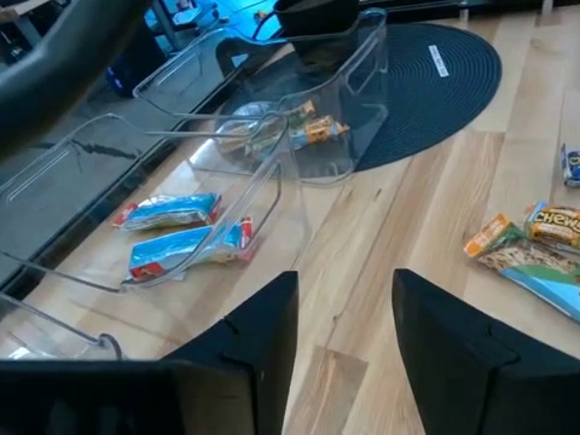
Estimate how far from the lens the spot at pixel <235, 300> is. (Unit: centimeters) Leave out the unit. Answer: 32.4
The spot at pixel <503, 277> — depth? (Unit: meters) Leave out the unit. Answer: 0.263
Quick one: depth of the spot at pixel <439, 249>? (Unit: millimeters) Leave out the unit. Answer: 298
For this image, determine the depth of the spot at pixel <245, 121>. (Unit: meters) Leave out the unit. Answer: 0.513
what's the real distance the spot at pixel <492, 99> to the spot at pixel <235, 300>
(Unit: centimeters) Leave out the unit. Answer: 34.3
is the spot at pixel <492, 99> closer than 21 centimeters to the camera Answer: No
